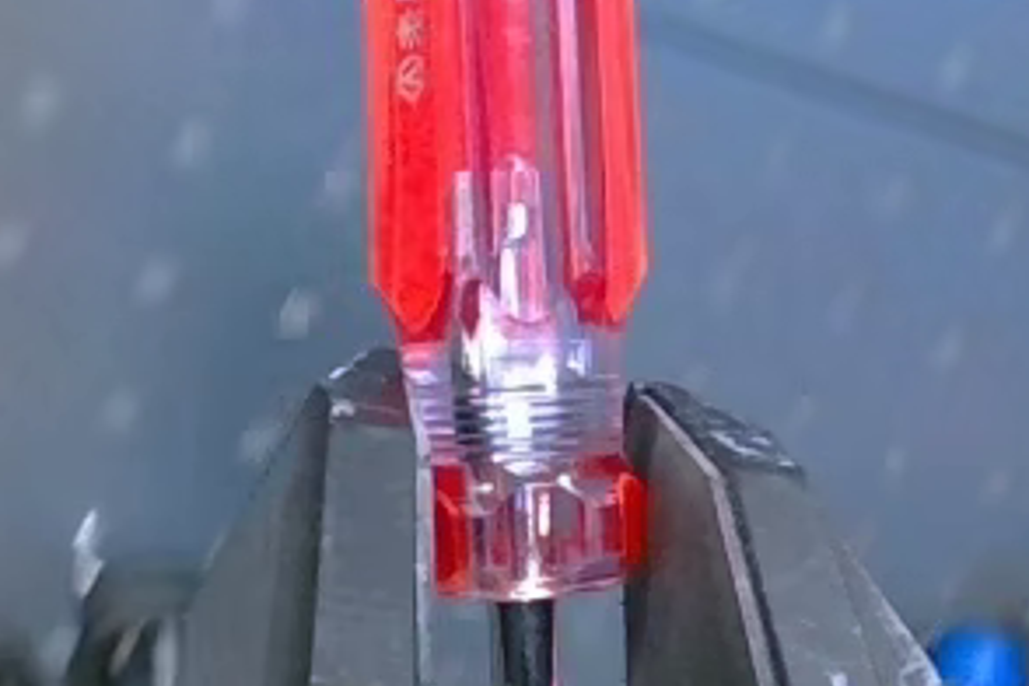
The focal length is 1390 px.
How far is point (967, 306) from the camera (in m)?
0.256
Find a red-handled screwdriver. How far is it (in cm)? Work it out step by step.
Position in the image: (498, 26)
Edge pixels: (373, 197), (639, 187)
Size in pixels = √((639 - 373)² + (197 - 187)²) = 266 px
Real size ≈ 2.3 cm
Distance from the camera = focal length × real size / size in pixels = 1390 × 2.3 / 266 = 12.0 cm
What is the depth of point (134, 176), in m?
0.224
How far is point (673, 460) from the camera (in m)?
0.110
